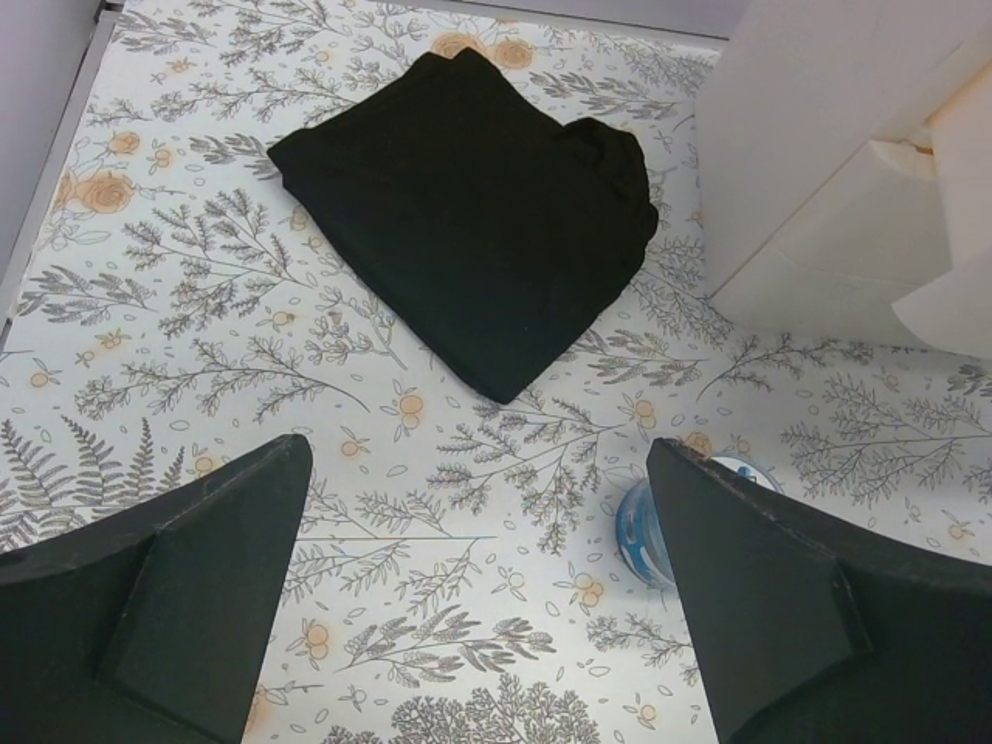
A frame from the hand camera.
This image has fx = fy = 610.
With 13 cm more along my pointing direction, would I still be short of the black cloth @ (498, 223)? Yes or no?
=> yes
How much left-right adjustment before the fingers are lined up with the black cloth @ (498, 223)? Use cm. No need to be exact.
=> right 1 cm
